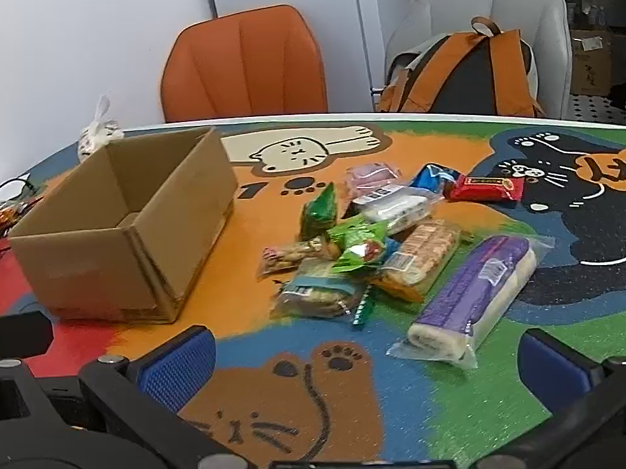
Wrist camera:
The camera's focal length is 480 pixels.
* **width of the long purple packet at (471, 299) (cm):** 4.5
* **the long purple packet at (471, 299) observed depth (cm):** 31.0
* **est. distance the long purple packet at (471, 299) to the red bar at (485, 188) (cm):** 18.0
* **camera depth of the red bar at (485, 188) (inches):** 18.2
